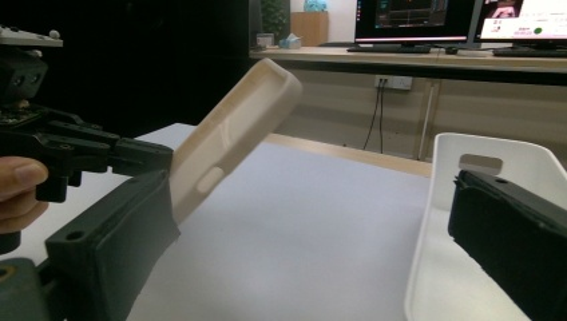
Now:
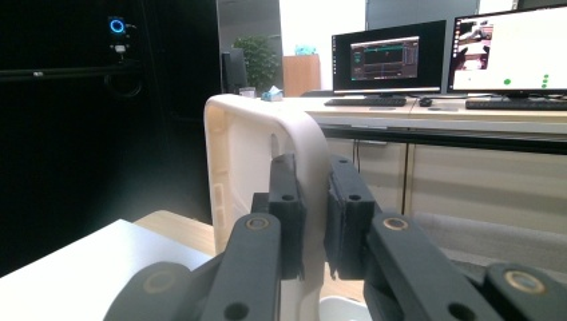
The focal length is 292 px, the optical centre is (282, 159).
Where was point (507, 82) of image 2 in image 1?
[538, 31]
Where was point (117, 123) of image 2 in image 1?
[138, 56]
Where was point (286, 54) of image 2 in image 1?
[295, 10]
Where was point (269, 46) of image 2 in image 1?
[277, 0]
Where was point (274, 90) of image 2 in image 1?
[293, 37]
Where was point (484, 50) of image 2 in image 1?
out of view
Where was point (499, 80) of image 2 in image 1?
[529, 29]
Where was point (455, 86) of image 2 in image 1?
[483, 35]
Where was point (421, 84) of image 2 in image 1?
[448, 33]
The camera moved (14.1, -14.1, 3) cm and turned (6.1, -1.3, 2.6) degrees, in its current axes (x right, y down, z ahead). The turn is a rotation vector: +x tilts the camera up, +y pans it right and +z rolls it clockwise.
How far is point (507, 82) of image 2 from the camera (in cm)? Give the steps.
Same point in image 1: (538, 31)
Lens distortion: small
Corrected for the turn = (538, 31) rotated by (-6.1, 1.3, -2.6) degrees = (534, 53)
Shift in y = 53 - 82 = -29 px
Pixels from centre = 53 - 159 = -106 px
Depth = (focal length * move down - pixels from centre * move ahead) / shift = (292 * (-14.1) - (-106) * 3) / (-29) = (-4117.2 - (-318)) / (-29) = -3799.2 / (-29) = 131.0 cm
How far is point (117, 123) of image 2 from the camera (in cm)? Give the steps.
Same point in image 1: (138, 56)
Lens distortion: small
Corrected for the turn = (138, 56) rotated by (-6.1, 1.3, -2.6) degrees = (147, 97)
Shift in x = 147 - 117 = 30 px
Pixels from centre = 147 - 282 = -135 px
Depth = (focal length * move right - pixels from centre * move ahead) / shift = (292 * 14.1 - (-135) * 3) / 30 = (4117.2 - (-405)) / 30 = 4522.2 / 30 = 150.7 cm
